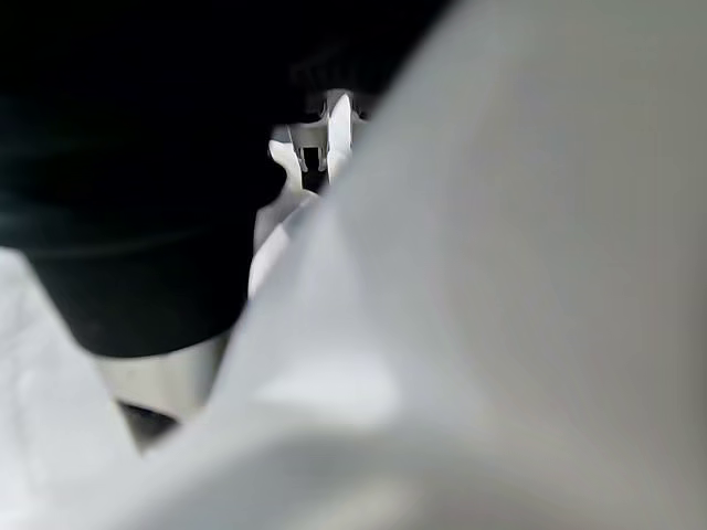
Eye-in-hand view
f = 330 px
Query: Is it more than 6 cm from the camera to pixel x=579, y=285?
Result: yes
